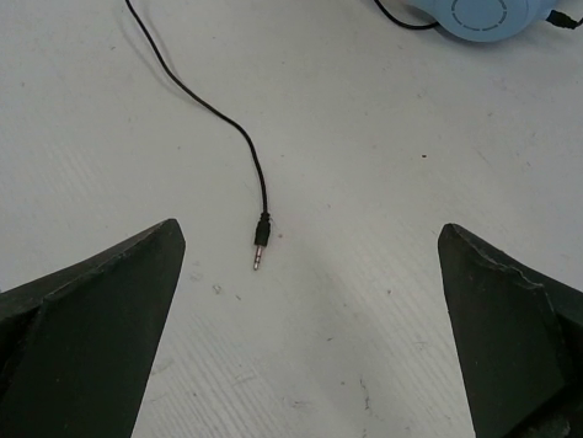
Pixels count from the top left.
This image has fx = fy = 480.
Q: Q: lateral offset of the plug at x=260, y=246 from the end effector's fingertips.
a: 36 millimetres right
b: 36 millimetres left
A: b
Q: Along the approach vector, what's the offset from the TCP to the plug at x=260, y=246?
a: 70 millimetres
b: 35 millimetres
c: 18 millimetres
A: a
